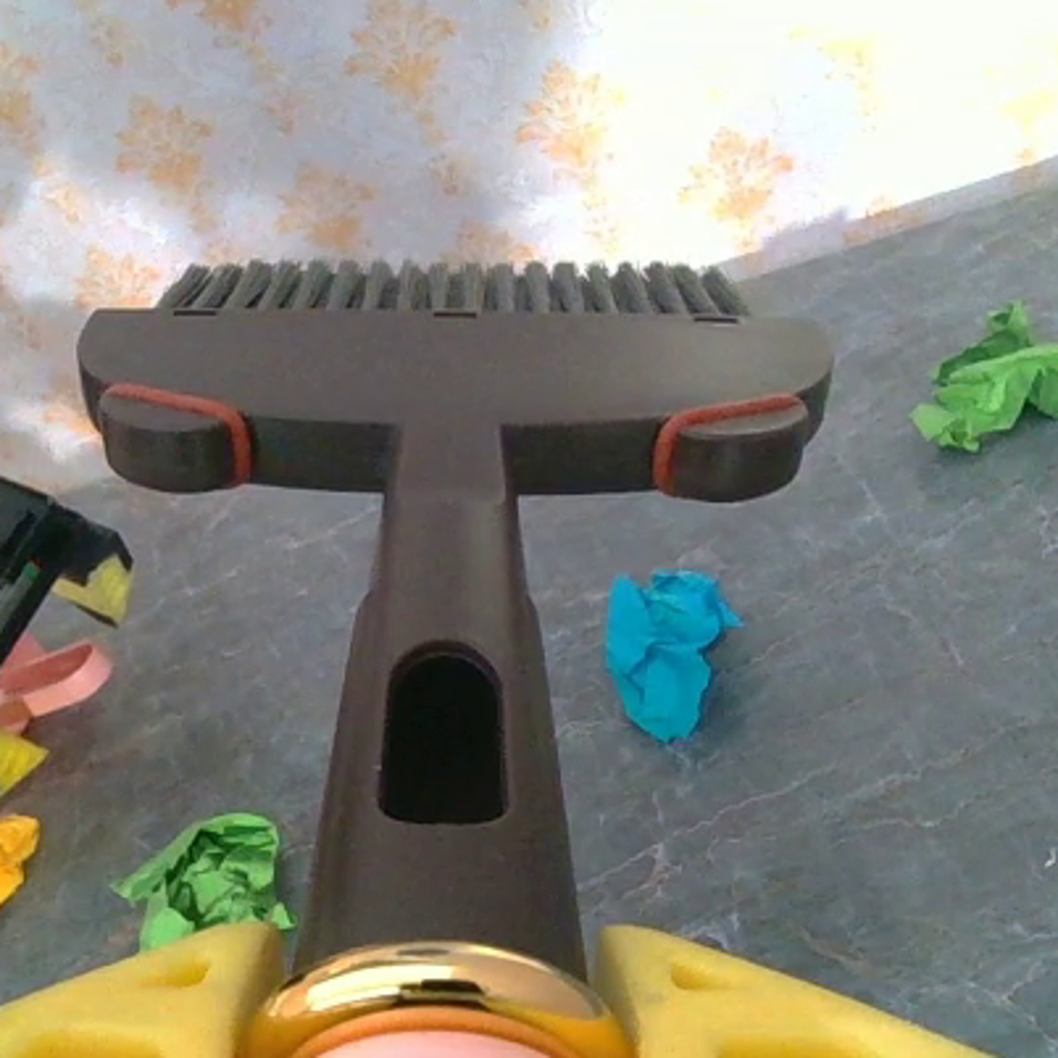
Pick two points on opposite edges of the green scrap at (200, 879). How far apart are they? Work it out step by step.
Real size ≈ 5.5 cm
Opposite edges: (120, 892), (276, 868)
Apparent size = √((276 − 120)² + (892 − 868)²) = 158 px
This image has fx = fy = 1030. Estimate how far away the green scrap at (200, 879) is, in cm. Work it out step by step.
Distance from the camera = focal length × real size ÷ apparent size = 1030 × 5.5 ÷ 158 = 35.9 cm
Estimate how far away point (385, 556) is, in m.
0.133
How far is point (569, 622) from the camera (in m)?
0.400
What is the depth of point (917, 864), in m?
0.278
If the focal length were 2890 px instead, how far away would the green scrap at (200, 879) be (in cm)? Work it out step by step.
Distance from the camera = focal length × real size ÷ apparent size = 2890 × 5.5 ÷ 158 = 100.6 cm
